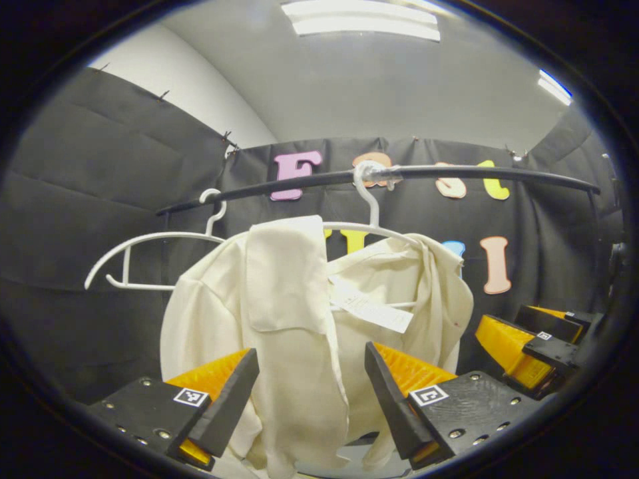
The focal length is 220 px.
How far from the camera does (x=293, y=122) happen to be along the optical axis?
2.312 metres

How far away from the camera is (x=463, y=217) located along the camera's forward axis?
2.503 ft

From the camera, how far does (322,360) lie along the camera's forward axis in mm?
169

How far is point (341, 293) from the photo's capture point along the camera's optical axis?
9.83 inches

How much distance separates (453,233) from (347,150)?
2.370 ft

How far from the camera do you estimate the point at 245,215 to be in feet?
3.345

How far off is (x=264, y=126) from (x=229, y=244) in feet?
8.693

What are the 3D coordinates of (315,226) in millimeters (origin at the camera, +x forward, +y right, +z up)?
(192, -4, 13)

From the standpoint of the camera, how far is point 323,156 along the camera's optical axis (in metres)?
1.085

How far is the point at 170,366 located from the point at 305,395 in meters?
0.135

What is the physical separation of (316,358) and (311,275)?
0.306 ft

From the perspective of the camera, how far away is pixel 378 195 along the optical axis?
0.945 metres

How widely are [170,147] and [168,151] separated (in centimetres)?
3.3

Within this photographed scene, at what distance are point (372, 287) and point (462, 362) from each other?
0.743m

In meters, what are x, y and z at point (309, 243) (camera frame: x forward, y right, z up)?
(0.183, -0.008, -0.004)

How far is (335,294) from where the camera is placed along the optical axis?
0.246 m

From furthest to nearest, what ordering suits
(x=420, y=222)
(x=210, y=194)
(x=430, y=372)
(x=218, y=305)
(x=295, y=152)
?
(x=295, y=152)
(x=420, y=222)
(x=210, y=194)
(x=218, y=305)
(x=430, y=372)

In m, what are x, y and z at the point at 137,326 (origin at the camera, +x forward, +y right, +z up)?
(0.548, -0.730, -0.401)

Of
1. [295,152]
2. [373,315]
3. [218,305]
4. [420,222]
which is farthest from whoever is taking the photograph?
[295,152]

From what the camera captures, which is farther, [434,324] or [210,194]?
[210,194]

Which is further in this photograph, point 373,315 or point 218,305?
point 373,315

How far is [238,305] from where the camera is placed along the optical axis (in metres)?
0.165
